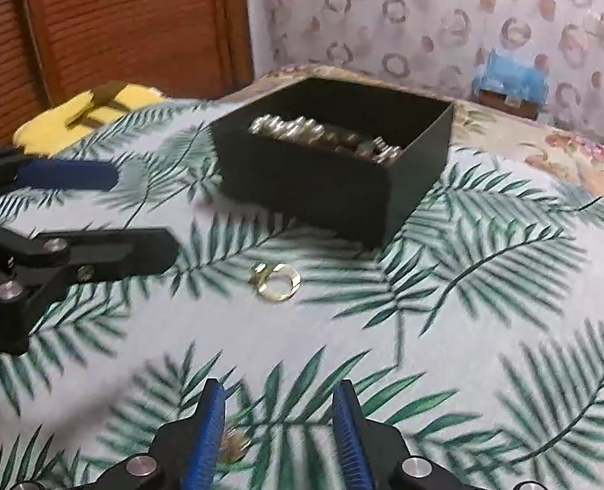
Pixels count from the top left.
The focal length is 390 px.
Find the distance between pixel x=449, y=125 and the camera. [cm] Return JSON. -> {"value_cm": 26.4}
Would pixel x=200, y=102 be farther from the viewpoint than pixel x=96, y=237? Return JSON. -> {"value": true}
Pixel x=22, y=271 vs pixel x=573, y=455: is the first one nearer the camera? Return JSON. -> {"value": true}
